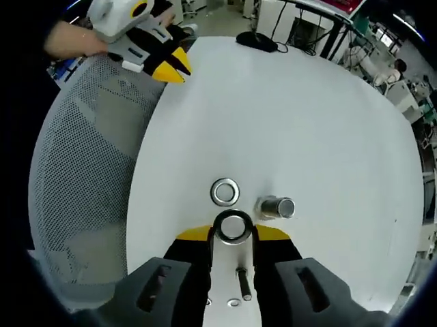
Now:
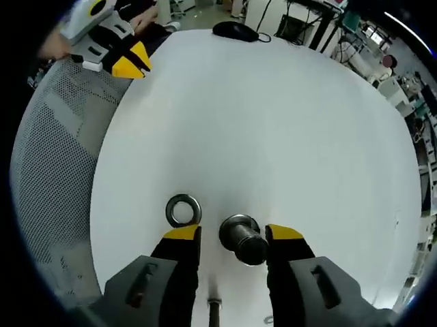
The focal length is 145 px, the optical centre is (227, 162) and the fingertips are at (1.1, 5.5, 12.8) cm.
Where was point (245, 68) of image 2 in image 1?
[267, 78]
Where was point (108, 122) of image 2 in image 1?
[145, 120]
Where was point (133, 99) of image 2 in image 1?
[171, 101]
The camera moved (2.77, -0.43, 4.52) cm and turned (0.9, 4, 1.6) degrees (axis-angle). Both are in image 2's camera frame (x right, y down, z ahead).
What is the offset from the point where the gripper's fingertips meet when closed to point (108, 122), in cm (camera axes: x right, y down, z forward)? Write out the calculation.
Same point in image 1: (145, 120)
Lens distortion: too large to triangulate
Depth by eye ~ 17.0 cm
Right of the camera ~ -19.5 cm
Down from the camera ~ -6.6 cm
From the fingertips = (right, down, depth) - fingertips = (-19.5, -6.6, 17.0) - (1.1, 5.5, 12.8) = (-20.6, -12.1, 4.2) cm
Between the fingers? no
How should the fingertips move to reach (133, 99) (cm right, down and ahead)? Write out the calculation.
Same point in image 1: (171, 101)
Lens distortion: too large to triangulate
Depth by eye ~ 17.1 cm
Right of the camera ~ -14.5 cm
Down from the camera ~ -9.8 cm
From the fingertips = (right, down, depth) - fingertips = (-14.5, -9.8, 17.1) - (1.1, 5.5, 12.8) = (-15.6, -15.3, 4.3) cm
Between the fingers? no
